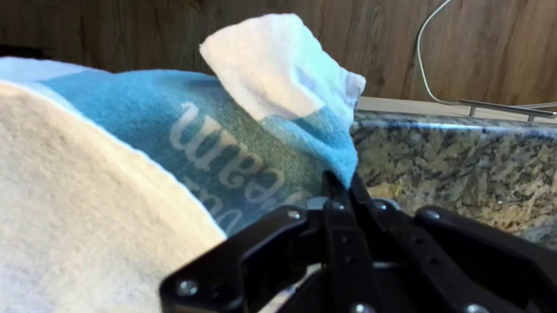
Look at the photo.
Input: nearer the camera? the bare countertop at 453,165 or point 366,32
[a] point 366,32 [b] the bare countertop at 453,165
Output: b
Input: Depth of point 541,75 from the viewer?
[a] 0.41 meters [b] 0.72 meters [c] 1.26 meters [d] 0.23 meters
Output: c
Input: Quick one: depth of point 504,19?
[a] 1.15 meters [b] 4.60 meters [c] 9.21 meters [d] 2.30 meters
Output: a
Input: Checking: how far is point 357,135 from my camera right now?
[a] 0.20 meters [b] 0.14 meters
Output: a
